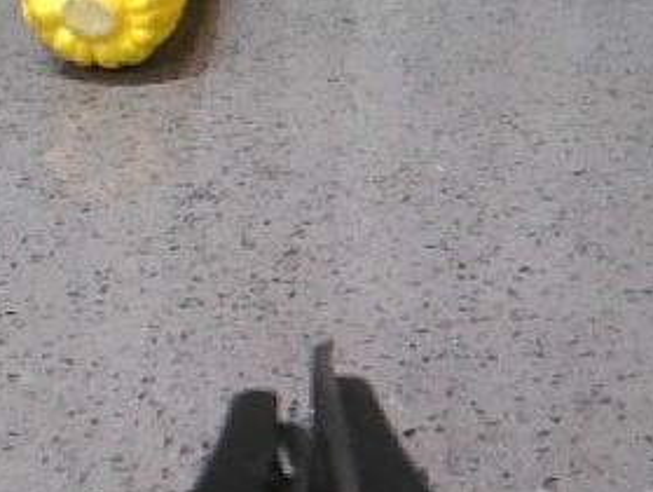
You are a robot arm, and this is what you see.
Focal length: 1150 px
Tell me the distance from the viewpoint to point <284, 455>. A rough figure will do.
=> Close to 10 cm.
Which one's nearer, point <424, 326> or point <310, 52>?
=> Point <424, 326> sits closer.
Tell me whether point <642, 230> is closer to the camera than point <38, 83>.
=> yep
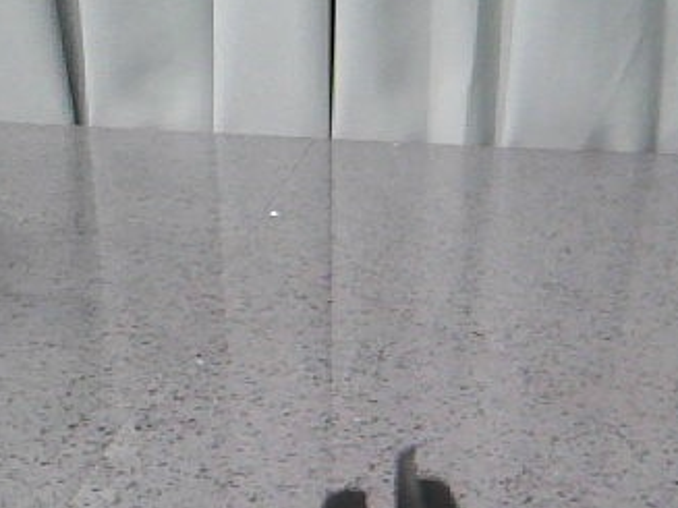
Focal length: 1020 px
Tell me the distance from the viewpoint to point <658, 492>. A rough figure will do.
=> Close to 32 cm.
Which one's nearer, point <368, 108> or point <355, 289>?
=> Point <355, 289> sits closer.
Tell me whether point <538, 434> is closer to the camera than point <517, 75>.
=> yep
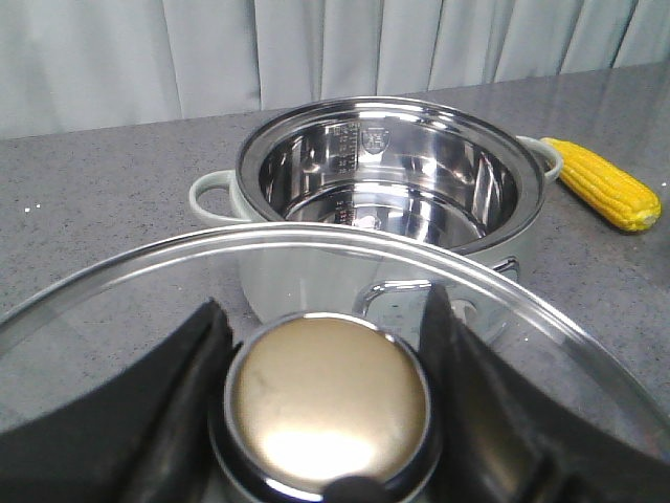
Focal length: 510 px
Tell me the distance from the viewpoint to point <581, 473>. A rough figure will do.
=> Close to 6 cm.
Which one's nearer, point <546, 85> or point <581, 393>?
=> Point <581, 393> sits closer.
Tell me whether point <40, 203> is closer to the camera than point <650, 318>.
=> nope
